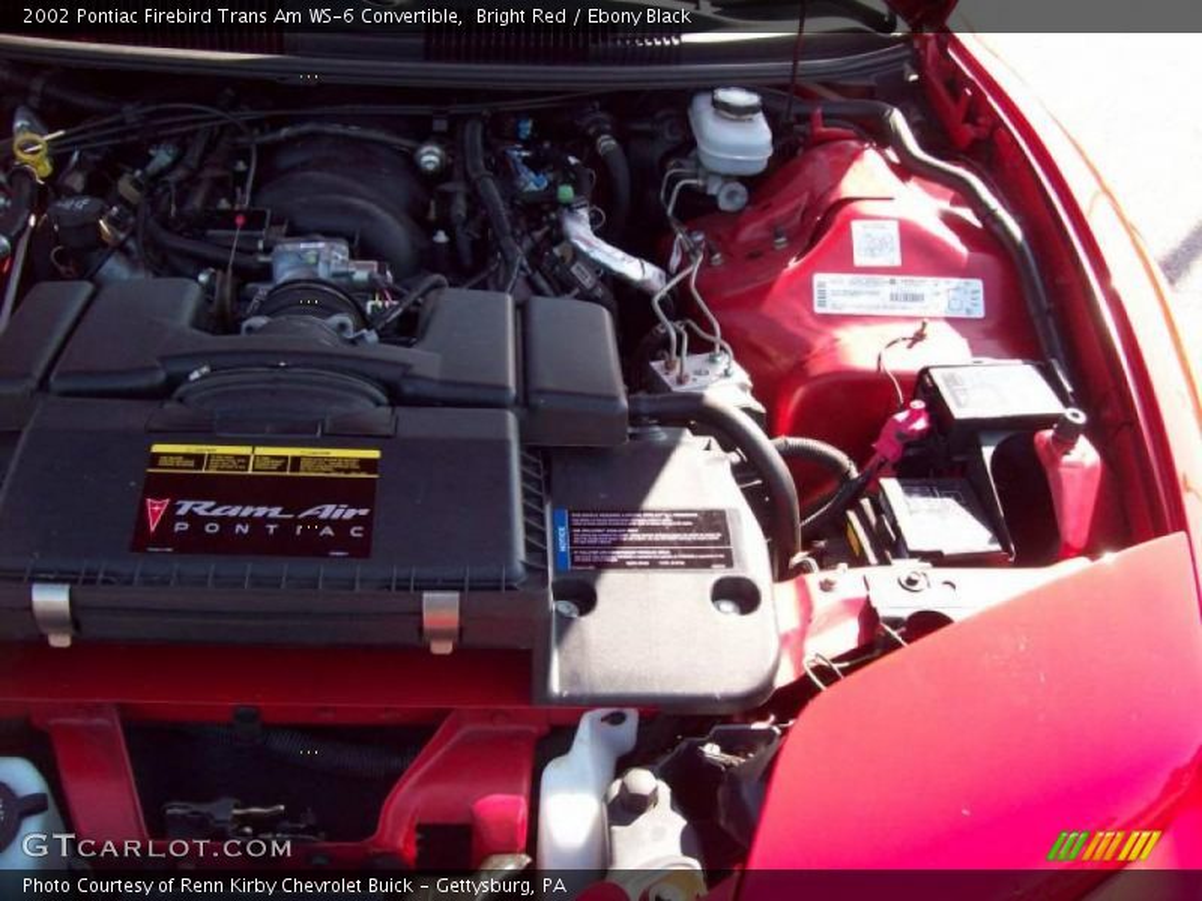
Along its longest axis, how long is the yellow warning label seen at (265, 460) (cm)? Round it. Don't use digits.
Nineteen centimetres.
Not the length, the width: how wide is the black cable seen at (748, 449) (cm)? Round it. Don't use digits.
Three centimetres.
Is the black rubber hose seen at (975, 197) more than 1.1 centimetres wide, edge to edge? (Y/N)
Y.
